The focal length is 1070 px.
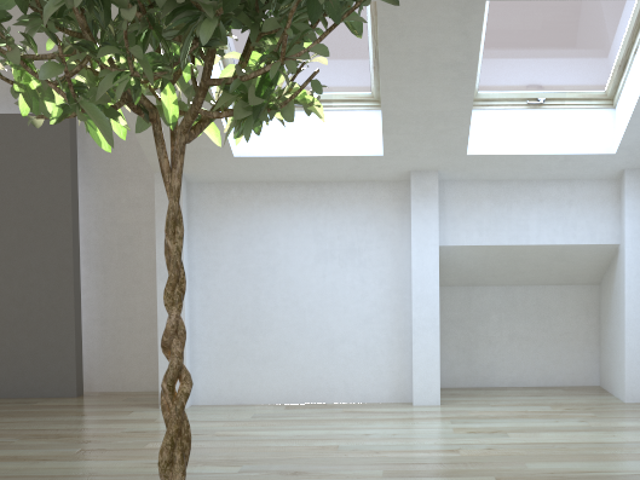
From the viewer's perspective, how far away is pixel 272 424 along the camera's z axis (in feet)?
23.2

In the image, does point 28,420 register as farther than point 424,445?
Yes

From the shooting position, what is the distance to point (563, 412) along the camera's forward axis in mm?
7271

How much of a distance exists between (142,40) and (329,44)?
17.6 feet

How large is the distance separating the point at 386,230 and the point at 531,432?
2.10 m

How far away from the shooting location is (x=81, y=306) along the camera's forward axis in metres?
9.01

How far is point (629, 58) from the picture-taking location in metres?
6.94

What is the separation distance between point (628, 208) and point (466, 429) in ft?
7.22

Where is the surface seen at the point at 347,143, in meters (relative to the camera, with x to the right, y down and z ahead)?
(0.20, -0.68, 7.62)

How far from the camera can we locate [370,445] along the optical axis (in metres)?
6.21

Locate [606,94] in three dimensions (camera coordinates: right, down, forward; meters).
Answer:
(2.01, -1.02, 7.46)

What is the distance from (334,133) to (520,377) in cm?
268

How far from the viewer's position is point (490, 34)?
6.85m

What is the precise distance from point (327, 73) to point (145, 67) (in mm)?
5711

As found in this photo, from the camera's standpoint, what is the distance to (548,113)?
752cm

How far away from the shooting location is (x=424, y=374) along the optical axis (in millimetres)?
7788

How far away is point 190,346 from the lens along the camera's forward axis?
8.09 meters

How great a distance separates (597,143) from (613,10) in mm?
1197

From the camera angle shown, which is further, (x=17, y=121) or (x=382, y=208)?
(x=17, y=121)

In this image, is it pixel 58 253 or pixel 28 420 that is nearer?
pixel 28 420

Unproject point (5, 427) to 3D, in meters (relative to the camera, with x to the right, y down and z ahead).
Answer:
(-2.06, 1.24, 7.23)

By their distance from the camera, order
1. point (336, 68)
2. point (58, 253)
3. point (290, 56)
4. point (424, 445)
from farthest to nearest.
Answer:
1. point (58, 253)
2. point (336, 68)
3. point (424, 445)
4. point (290, 56)

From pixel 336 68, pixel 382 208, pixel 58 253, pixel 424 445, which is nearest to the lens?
pixel 424 445
